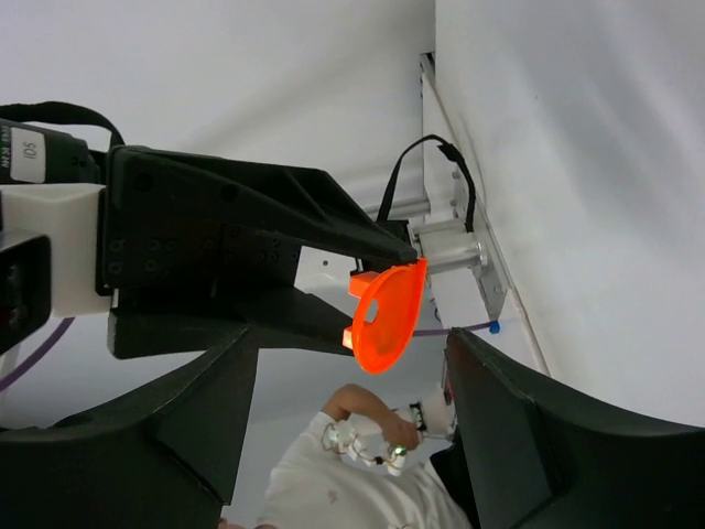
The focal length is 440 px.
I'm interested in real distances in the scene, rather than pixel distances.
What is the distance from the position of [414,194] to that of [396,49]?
1.095ft

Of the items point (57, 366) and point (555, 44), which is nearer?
point (555, 44)

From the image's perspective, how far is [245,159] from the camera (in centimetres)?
85.2

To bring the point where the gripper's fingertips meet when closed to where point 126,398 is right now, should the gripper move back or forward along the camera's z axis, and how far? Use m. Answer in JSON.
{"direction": "back", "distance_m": 0.062}

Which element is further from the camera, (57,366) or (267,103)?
(57,366)

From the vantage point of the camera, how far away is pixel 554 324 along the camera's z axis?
0.38 meters

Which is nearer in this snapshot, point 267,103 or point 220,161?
point 220,161

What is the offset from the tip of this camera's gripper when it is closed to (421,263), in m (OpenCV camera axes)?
(0.029, -0.024, 0.036)

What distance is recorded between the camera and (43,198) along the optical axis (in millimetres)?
168

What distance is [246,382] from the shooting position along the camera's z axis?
128 millimetres

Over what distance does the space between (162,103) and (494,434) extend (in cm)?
80.1

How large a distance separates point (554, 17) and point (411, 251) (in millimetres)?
207

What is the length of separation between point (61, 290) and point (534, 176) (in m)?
0.33

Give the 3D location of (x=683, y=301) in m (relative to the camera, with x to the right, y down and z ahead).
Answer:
(0.157, 0.015, 0.208)

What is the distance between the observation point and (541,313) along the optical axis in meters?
0.41

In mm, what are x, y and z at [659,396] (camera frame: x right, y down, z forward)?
(169, 72, 243)

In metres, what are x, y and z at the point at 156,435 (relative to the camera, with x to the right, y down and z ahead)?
(-0.034, 0.028, 0.072)

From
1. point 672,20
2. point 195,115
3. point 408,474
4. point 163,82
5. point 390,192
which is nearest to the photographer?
point 672,20

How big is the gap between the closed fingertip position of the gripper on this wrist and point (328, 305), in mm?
78

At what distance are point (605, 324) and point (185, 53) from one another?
68.5 cm

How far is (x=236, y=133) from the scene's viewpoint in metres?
0.80

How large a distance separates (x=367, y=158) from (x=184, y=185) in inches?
29.63

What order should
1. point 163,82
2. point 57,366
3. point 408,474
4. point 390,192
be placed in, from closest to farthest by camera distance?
point 390,192
point 163,82
point 408,474
point 57,366

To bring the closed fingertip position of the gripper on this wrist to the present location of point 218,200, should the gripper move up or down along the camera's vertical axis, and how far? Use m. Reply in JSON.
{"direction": "up", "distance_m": 0.050}

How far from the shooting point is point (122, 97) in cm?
71.7

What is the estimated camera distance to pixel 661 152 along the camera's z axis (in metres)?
0.20

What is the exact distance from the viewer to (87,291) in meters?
0.19
